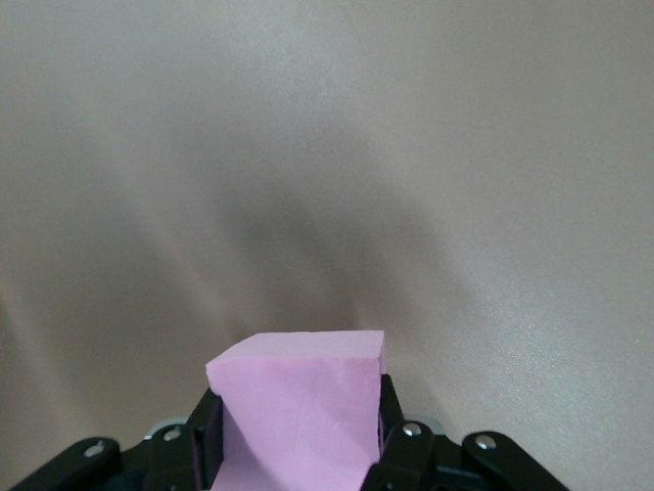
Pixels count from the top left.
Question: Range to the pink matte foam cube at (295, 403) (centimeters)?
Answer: 12.9 cm

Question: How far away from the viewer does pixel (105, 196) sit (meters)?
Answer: 0.289 m

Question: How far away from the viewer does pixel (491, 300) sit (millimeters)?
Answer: 228 mm

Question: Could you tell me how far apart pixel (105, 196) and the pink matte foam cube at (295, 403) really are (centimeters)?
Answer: 23.8 cm

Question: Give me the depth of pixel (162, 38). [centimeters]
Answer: 28.7 cm

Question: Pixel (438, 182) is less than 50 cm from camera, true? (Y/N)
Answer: Y

